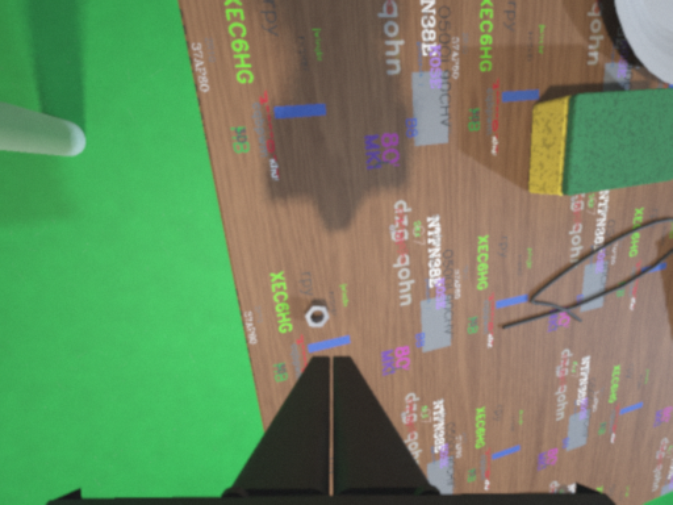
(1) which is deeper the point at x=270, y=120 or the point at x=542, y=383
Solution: The point at x=542, y=383
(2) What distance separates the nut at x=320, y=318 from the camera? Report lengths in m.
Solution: 0.248m
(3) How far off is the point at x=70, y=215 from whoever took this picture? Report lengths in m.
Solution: 0.892m
